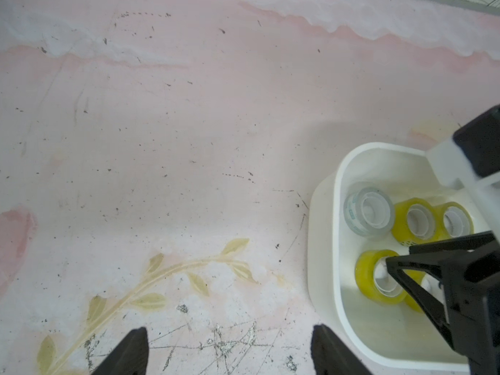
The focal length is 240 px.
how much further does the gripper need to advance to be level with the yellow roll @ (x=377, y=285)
Approximately 119 mm.
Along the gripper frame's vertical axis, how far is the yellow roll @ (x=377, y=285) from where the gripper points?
Down 89 mm.
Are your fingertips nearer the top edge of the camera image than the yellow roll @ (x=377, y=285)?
No.
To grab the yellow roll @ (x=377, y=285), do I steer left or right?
Right.
